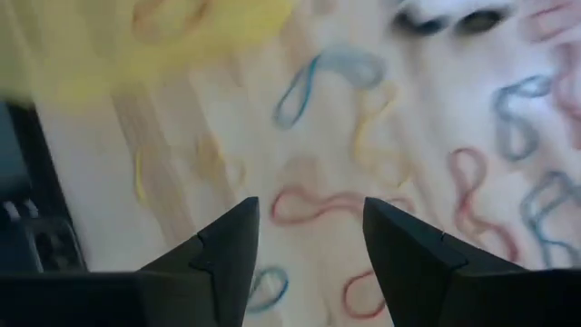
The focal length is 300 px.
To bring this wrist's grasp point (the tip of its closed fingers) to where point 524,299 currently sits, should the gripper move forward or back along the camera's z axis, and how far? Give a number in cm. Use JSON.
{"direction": "back", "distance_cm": 6.6}

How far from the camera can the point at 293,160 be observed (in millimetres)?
296

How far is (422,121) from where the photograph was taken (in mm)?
325

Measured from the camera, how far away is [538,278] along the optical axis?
0.041m

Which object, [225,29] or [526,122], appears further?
[526,122]

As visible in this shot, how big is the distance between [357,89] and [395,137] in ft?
0.216

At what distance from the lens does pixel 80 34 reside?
0.918 feet

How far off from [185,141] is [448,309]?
262 mm

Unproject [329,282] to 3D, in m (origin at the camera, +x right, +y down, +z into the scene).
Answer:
(0.039, 0.114, 0.283)

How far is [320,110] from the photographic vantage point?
308mm

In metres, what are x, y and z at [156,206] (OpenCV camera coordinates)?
(-0.121, 0.039, 0.269)

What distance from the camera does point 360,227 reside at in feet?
0.971

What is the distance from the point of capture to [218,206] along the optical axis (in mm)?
277

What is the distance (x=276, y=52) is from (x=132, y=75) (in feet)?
0.472

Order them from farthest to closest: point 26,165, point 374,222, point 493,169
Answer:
1. point 493,169
2. point 26,165
3. point 374,222

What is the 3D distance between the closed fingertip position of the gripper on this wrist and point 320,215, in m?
0.186

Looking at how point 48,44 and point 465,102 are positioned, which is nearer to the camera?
point 48,44

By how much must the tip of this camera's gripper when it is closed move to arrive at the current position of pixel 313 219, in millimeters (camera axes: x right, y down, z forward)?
(14, 36, 181)

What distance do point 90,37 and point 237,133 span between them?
0.167 meters

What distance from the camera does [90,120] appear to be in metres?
0.270

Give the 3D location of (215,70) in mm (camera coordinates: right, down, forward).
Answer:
(-74, -94, 297)

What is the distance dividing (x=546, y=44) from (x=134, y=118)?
0.491m

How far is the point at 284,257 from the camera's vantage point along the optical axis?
28.0cm

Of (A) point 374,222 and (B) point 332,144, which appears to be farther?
(B) point 332,144

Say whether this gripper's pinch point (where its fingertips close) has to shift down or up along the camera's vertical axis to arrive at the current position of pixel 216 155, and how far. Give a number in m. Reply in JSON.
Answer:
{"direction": "up", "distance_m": 0.026}

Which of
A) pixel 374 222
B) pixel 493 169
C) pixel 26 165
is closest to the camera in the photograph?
pixel 374 222

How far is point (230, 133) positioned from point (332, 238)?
14.4 centimetres
